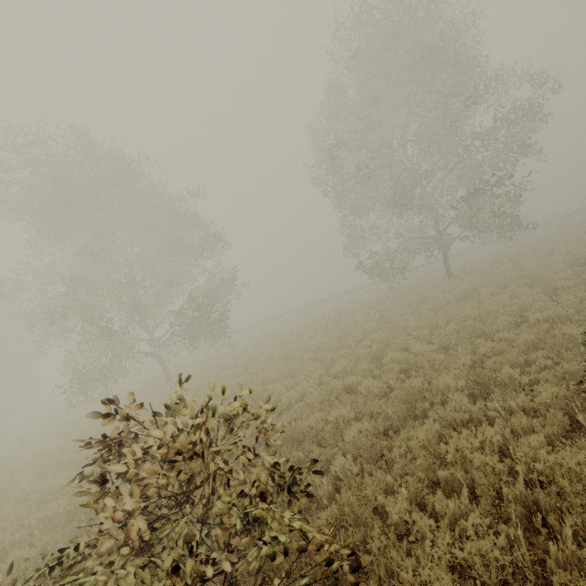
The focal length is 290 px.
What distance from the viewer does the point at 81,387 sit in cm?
1658

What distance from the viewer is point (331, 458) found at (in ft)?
19.4

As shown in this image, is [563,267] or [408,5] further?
[408,5]

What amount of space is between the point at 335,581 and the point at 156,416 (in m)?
2.59

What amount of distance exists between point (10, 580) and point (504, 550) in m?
5.71

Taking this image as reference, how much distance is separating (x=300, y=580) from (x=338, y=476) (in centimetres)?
260

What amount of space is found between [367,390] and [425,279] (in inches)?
811

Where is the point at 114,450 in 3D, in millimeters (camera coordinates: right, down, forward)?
(-1899, 1675, 3125)

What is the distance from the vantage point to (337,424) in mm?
7258

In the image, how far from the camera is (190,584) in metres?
2.32

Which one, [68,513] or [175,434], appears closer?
[175,434]

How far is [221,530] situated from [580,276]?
15.0m

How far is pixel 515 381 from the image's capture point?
627 cm

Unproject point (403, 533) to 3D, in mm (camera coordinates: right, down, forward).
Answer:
(1553, 3384, 4125)

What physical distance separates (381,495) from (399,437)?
141 cm

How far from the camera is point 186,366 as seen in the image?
24.0 meters

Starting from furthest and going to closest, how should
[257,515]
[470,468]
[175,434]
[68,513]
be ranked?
[68,513] → [470,468] → [175,434] → [257,515]

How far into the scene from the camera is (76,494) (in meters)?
2.57

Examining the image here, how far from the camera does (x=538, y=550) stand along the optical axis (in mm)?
3367

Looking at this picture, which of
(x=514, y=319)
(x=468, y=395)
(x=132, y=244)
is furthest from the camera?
(x=132, y=244)

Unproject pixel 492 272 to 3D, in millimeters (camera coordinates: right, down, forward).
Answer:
(12064, -1248, 17750)

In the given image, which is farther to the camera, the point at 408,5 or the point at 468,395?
the point at 408,5

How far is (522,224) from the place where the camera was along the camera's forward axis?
20047 mm
